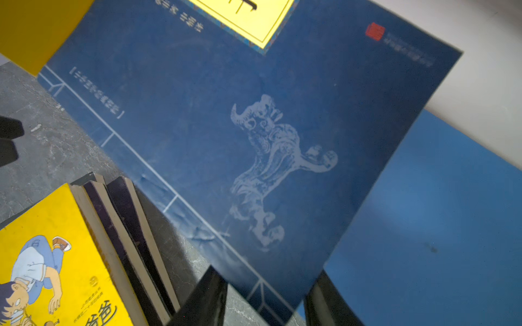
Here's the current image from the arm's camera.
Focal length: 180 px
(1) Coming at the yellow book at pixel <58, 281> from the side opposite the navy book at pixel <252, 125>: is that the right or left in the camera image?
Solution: Left.
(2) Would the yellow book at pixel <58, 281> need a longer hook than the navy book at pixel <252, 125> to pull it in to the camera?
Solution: Yes.
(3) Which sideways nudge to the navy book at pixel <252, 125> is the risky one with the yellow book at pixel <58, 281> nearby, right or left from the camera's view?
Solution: Left.
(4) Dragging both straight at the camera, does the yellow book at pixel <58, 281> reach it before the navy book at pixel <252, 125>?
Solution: No.
